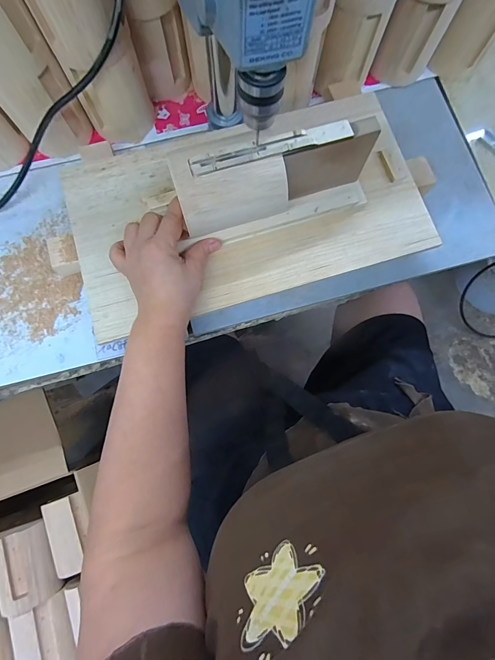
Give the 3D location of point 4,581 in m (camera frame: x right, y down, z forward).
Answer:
(-0.330, 0.342, 0.459)

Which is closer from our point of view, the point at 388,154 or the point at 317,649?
the point at 317,649

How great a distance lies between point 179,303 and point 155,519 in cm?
17.5

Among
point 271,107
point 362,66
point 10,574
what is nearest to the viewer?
point 271,107

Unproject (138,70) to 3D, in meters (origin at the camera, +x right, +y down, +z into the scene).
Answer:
(-0.119, -0.283, 0.368)

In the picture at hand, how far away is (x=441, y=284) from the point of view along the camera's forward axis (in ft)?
3.453

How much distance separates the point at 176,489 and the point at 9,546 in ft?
1.233

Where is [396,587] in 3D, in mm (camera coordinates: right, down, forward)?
(59, 102, 134)

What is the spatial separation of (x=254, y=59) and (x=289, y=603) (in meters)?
0.288

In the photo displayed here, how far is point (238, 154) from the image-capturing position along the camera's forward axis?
0.295 meters

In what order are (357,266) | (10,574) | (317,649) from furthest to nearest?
1. (10,574)
2. (357,266)
3. (317,649)

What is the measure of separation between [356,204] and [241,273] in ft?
0.490

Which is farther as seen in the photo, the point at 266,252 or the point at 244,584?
the point at 266,252

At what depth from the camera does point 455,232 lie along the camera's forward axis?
1.324 ft

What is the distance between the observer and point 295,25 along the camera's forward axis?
0.184 m

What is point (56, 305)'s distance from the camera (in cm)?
38.6

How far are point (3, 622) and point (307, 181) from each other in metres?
0.688

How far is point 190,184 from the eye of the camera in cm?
29.1

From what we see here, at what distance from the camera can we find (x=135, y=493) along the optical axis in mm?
249

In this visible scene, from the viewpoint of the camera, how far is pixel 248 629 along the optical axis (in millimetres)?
159

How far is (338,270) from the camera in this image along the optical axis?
0.363 m

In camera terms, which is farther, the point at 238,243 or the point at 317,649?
the point at 238,243

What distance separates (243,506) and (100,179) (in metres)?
0.371
